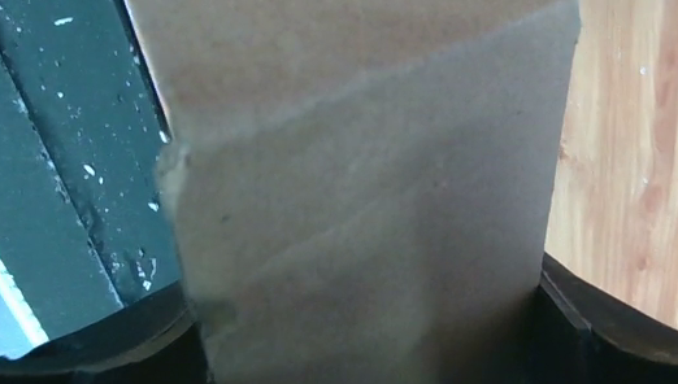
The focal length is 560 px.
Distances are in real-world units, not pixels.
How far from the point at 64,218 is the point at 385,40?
30.5 centimetres

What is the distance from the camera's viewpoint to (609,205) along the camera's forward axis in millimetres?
321

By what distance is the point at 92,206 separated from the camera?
320 millimetres

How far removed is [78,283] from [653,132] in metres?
0.344

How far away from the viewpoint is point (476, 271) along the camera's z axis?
0.083m

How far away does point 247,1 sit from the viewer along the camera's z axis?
0.206 feet

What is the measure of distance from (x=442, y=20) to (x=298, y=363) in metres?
0.049

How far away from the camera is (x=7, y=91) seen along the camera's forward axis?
0.928ft

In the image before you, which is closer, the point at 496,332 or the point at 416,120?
the point at 416,120

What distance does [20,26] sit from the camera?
0.270m

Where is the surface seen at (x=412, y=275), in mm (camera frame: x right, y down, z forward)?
(10, 12, 78)

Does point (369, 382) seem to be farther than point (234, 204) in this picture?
Yes

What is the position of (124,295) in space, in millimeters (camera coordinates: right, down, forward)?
(-130, 62, 351)

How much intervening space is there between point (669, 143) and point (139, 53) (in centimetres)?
28.7

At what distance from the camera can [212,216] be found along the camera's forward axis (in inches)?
2.39

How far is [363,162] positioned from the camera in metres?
0.065

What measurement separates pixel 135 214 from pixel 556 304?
0.279 metres

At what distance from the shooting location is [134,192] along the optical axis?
0.316 m

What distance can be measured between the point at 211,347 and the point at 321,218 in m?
0.022

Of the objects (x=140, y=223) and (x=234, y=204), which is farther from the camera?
(x=140, y=223)

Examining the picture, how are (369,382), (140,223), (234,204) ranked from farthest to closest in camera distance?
(140,223) > (369,382) > (234,204)

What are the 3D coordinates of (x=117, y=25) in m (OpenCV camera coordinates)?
(-0.105, -0.080, 0.270)

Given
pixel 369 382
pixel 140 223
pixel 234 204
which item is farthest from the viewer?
pixel 140 223
